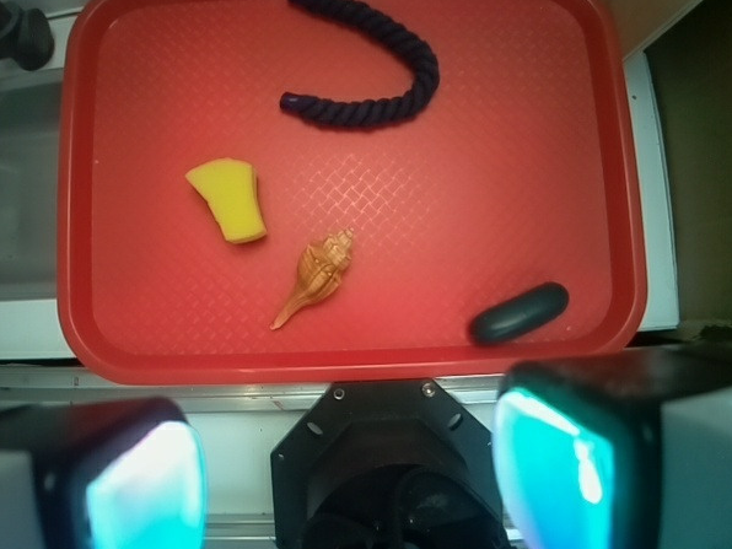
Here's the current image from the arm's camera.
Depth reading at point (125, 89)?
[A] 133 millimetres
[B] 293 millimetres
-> [B] 293 millimetres
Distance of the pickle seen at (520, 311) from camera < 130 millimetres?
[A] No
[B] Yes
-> [A] No
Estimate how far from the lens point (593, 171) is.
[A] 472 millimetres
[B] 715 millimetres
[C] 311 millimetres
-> [C] 311 millimetres
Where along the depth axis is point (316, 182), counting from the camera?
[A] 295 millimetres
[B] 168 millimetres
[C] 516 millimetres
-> [A] 295 millimetres
